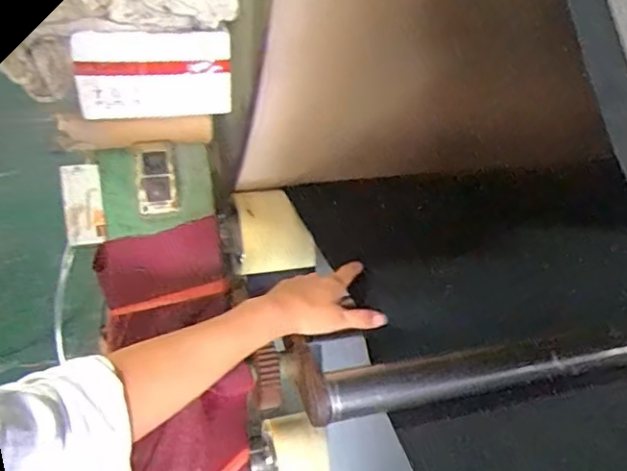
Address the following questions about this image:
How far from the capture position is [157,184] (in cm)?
64.7

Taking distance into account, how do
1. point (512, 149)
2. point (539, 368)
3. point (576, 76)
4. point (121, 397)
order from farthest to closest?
point (512, 149) > point (576, 76) > point (539, 368) > point (121, 397)

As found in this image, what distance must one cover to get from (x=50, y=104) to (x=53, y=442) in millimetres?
349

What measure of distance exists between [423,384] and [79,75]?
45.9 cm

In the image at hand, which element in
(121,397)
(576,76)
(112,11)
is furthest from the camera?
(576,76)

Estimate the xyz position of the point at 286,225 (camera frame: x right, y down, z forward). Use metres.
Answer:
(-0.041, -0.015, 0.917)

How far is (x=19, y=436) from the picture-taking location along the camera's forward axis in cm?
38.9

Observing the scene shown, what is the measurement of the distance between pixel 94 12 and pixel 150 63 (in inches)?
2.69

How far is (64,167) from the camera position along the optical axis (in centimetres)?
66.1

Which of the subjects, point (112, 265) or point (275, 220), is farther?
point (275, 220)

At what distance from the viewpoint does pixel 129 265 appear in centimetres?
65.9

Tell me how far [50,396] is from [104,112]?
0.992 feet

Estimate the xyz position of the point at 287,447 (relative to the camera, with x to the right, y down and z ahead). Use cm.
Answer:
(-4.1, 33.7, 95.7)

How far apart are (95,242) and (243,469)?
290 mm

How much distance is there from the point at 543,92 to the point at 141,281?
61.2 cm

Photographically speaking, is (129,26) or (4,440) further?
(129,26)

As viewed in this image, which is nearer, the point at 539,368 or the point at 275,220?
the point at 539,368

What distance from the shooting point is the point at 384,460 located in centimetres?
97.5

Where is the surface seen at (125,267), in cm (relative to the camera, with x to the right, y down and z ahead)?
(-20.6, 3.5, 65.6)

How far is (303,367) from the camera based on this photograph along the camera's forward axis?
2.026 ft

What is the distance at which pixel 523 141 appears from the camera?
941 millimetres

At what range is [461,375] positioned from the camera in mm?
621

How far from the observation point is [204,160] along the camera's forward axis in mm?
686
